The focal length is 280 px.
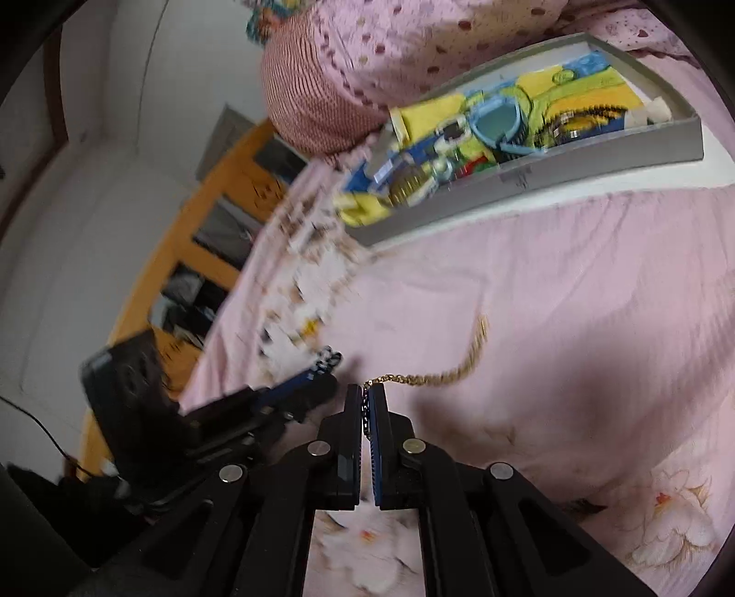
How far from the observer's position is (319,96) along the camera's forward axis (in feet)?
1.296

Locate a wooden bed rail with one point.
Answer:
[192, 238]

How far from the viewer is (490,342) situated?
5.88 inches

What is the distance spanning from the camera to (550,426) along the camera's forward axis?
102 millimetres

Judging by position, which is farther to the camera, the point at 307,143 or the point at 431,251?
the point at 307,143

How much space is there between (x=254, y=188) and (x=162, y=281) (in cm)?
30.9

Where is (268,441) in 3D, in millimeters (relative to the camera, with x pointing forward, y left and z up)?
(144, 53, -69)

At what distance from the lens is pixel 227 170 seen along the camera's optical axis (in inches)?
21.40

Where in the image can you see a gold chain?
[453, 377]

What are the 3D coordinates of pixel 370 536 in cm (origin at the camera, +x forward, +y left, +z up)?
(13.2, -0.5, -13.0)

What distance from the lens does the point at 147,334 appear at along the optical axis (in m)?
0.164

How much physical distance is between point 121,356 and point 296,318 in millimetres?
224

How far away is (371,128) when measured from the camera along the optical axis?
0.469m

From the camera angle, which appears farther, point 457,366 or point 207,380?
point 207,380

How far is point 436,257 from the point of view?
8.43 inches

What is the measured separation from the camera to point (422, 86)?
1.073 ft

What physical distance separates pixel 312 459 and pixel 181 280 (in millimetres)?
2158

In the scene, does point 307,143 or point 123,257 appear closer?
point 307,143

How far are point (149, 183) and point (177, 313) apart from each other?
1.176 m
